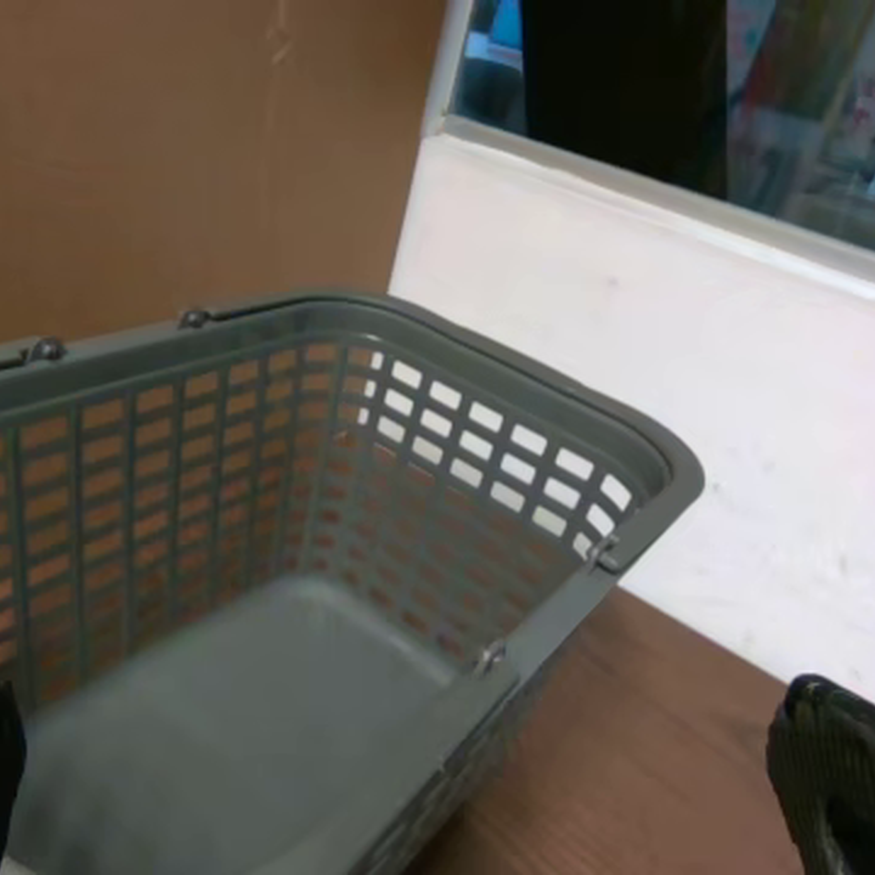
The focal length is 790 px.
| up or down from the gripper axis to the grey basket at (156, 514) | down |
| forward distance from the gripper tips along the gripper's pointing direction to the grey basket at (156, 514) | 36.6 centimeters |
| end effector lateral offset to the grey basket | 15.3 centimeters to the left |
